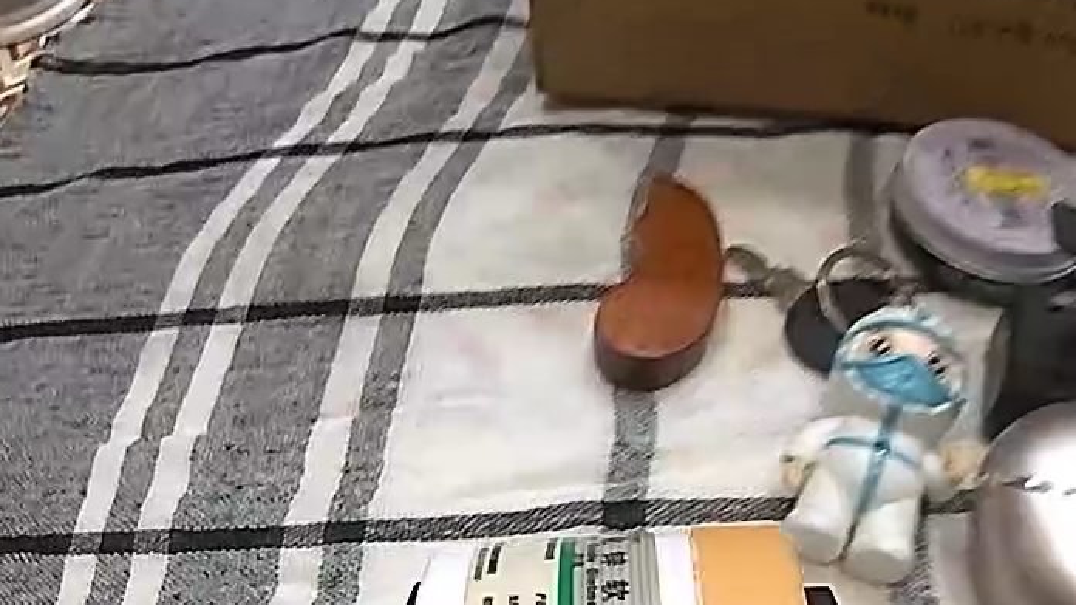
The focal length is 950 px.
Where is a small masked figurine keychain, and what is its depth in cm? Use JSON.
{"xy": [866, 463], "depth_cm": 15.8}
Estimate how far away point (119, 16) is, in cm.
28.9
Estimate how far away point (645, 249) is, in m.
0.199
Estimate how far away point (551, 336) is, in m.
0.199
